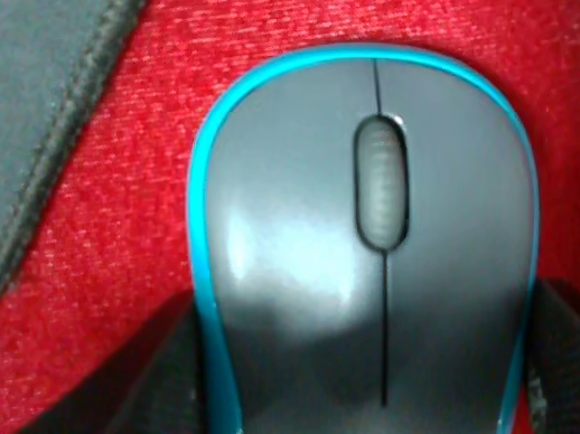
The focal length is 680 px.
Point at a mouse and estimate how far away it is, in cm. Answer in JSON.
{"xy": [363, 188], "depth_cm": 9.9}
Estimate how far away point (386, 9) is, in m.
0.113
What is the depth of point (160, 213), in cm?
12.2
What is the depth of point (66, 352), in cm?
12.9
